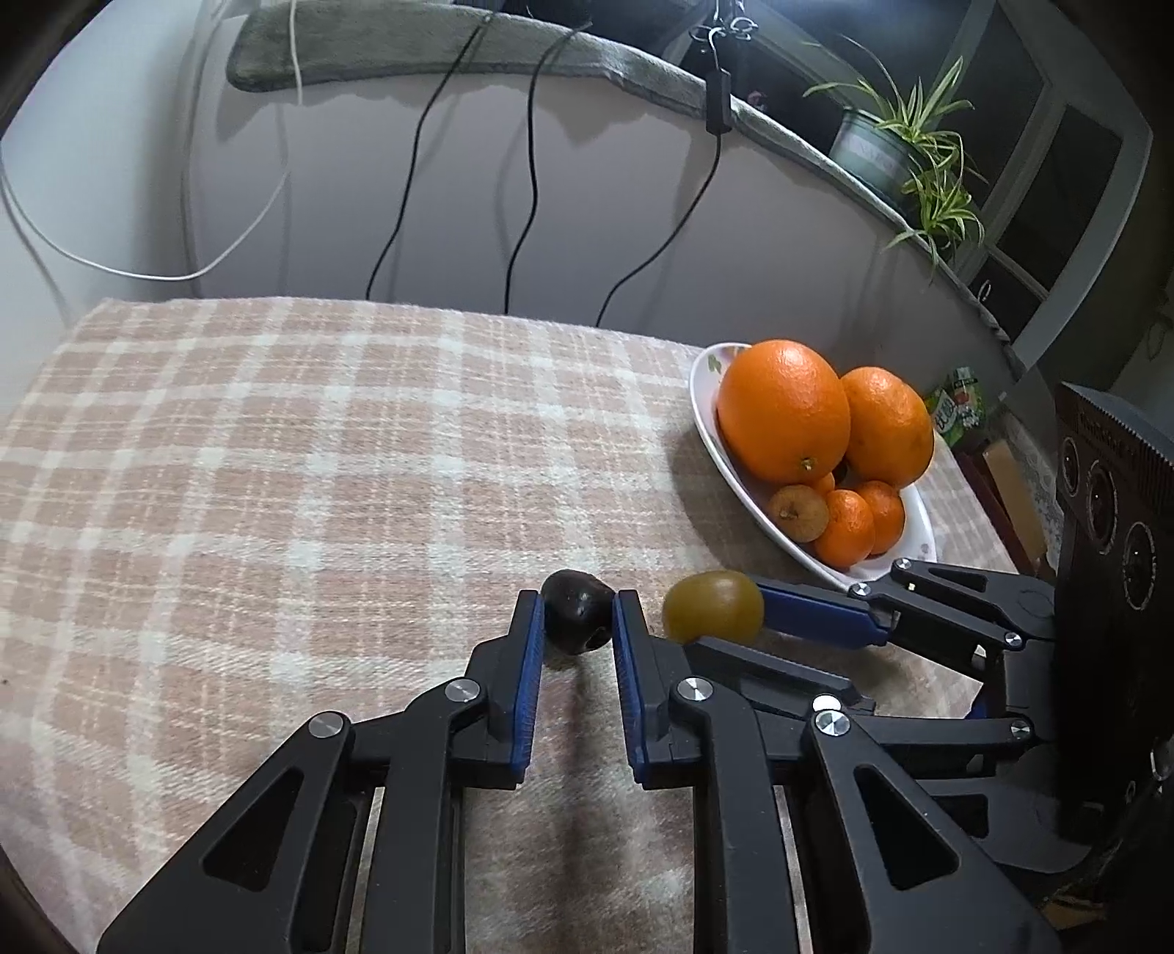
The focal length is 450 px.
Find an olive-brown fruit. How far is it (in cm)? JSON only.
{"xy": [714, 605], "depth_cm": 13.1}
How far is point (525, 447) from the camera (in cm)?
18.8
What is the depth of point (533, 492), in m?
0.17
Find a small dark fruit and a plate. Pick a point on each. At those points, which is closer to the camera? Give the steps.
Small dark fruit: pixel (577, 596), depth ≈ 12.4 cm
Plate: pixel (704, 382), depth ≈ 21.4 cm
Compare the depths: 12.4 < 21.4
Answer: small dark fruit
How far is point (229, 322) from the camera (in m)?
0.17
